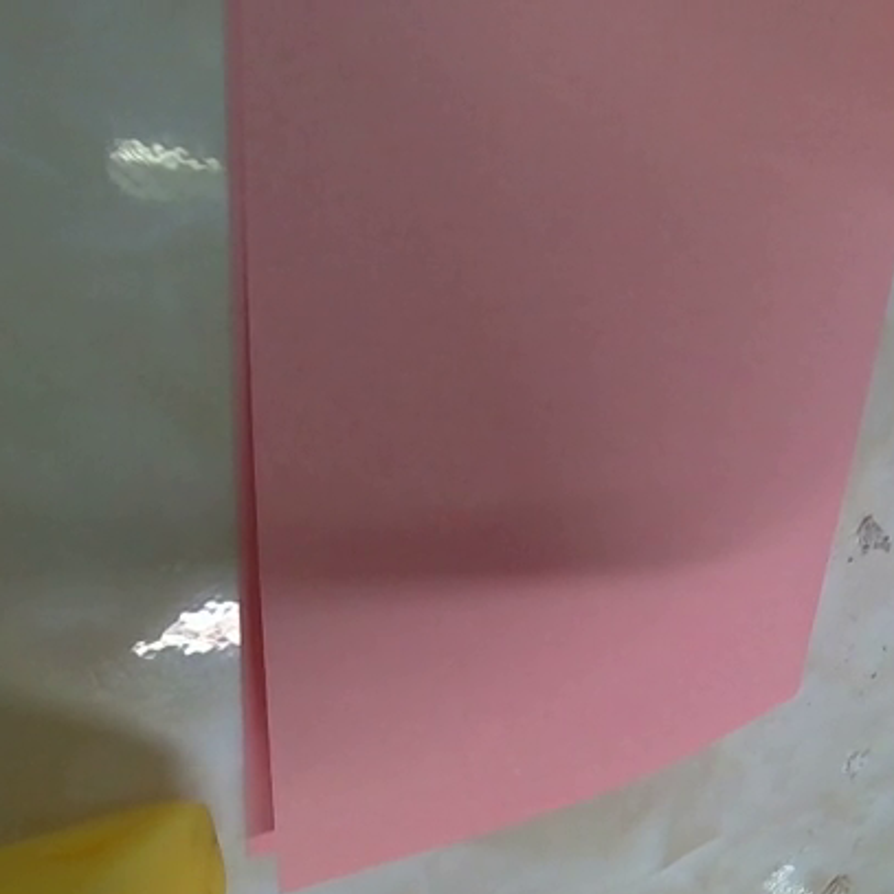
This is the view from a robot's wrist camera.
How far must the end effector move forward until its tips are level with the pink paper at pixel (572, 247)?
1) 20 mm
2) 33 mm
2) 33 mm
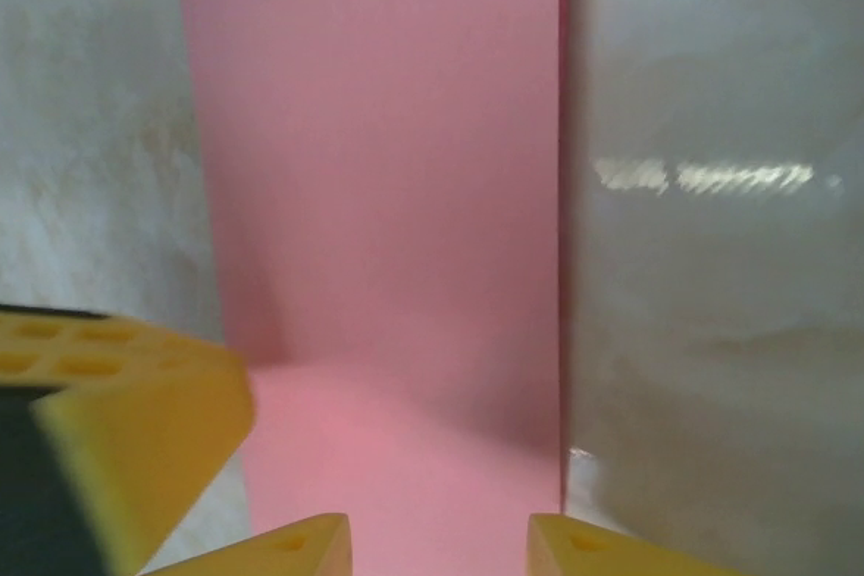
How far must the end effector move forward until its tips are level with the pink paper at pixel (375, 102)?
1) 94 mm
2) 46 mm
2) 46 mm
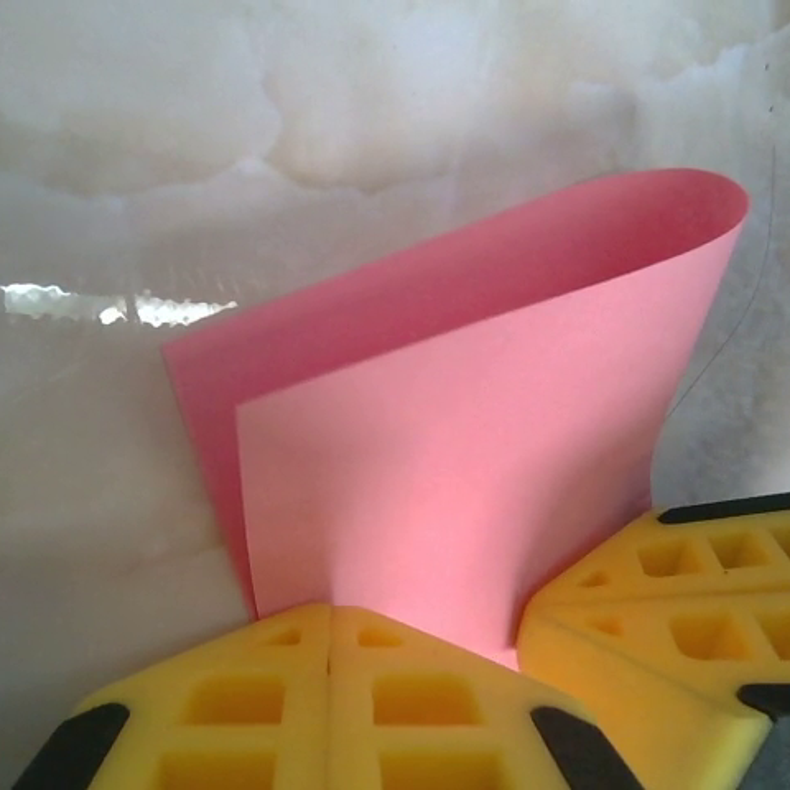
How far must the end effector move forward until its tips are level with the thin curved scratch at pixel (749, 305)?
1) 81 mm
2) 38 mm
1) 81 mm
